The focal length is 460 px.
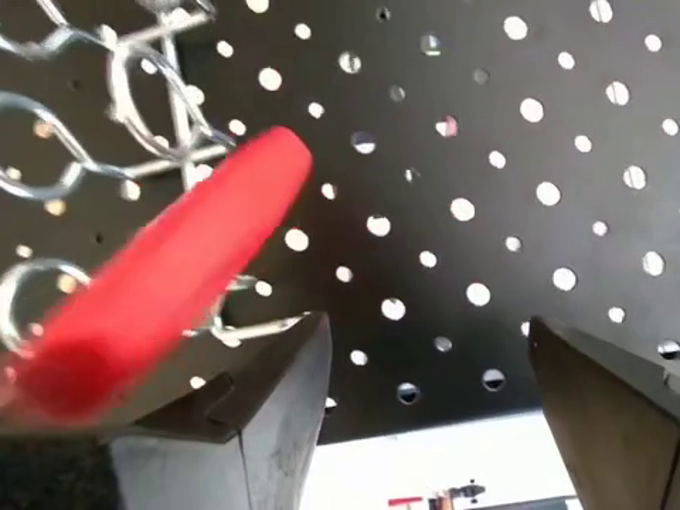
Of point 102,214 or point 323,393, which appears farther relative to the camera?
point 102,214

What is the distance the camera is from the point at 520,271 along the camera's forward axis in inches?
5.37

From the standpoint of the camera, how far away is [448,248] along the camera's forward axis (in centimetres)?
14.0

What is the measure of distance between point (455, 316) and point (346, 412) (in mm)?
47

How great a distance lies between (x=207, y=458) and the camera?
0.050m

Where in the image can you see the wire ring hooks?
[16, 129]

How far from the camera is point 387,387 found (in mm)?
146

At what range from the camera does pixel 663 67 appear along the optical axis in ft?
0.415

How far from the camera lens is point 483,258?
13.8 cm

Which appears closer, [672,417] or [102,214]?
[672,417]

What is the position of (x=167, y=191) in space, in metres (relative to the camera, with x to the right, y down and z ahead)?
(-0.056, -0.021, 0.158)

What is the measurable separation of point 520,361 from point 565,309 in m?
0.021

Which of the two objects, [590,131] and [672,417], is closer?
[672,417]

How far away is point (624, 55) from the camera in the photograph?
129 mm

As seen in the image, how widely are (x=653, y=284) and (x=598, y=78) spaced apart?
0.064m

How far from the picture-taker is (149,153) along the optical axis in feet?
0.519

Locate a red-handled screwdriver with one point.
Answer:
[159,285]

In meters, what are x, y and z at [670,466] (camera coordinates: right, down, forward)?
(0.044, 0.028, 0.056)

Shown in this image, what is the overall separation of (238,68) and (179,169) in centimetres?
3.8
